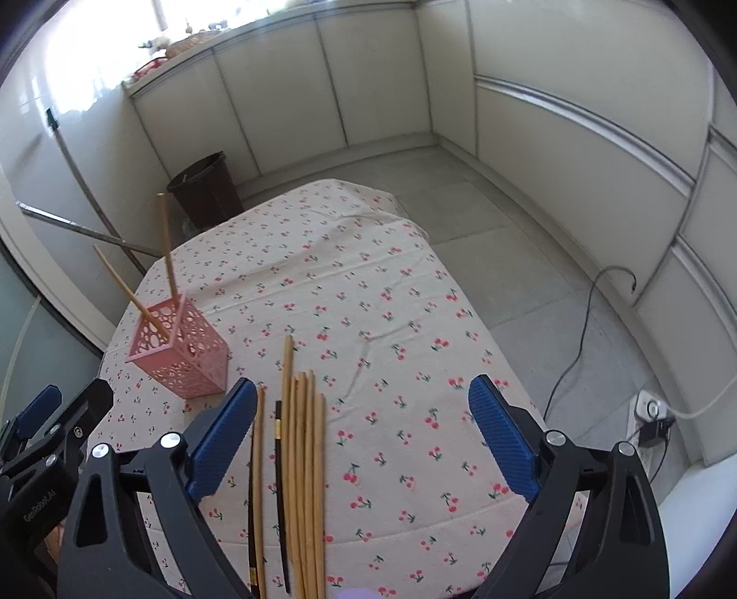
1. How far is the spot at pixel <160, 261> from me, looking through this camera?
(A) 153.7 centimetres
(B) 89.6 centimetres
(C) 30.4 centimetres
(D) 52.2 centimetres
(D)
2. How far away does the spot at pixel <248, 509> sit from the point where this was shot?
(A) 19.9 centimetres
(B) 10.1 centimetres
(A)
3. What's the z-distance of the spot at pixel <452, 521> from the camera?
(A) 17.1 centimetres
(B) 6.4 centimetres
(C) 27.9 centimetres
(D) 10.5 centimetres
(A)
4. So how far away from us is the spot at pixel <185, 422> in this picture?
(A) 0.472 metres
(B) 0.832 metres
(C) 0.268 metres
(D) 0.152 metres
(C)
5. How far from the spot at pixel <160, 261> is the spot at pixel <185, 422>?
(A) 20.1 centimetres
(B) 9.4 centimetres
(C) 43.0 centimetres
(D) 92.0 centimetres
(C)
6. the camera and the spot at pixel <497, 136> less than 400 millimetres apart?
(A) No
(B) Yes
(A)
